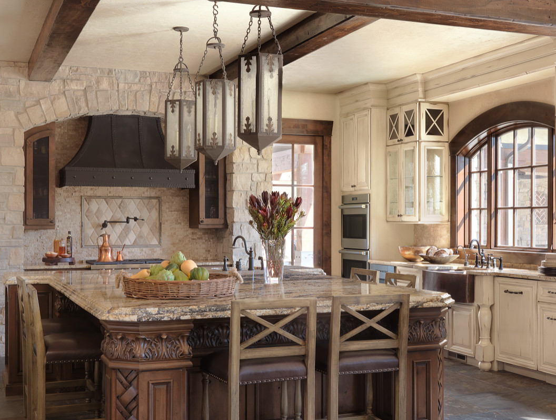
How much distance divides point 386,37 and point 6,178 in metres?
4.01

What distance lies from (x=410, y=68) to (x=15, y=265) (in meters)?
4.53

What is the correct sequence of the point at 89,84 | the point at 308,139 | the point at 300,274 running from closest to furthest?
the point at 300,274, the point at 89,84, the point at 308,139

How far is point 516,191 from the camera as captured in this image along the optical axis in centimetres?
669

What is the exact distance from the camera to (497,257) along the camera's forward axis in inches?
262

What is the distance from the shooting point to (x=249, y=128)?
389cm

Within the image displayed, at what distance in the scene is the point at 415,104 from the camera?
7475 mm

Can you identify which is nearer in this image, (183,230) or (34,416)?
(34,416)

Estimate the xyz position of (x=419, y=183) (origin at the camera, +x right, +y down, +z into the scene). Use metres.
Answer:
(1.55, -0.29, 7.49)

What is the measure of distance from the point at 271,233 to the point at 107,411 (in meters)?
1.42

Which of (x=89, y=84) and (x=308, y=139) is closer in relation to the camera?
(x=89, y=84)

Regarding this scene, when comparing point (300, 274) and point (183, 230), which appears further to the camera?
point (183, 230)

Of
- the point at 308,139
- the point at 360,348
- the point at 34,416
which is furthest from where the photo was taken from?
the point at 308,139

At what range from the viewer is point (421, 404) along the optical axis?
373cm

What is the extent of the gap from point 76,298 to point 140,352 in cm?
81

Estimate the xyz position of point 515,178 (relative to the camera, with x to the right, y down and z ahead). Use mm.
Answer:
(2351, -314, 6722)

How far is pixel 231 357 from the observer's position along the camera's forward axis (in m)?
3.13

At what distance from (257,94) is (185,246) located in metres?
4.83

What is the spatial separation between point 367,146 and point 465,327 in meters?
2.68

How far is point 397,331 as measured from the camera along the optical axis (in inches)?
149

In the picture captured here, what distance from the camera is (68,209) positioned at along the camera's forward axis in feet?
26.2

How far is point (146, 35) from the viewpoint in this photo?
237 inches

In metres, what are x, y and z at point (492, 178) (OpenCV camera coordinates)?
(2.22, -0.32, 7.05)
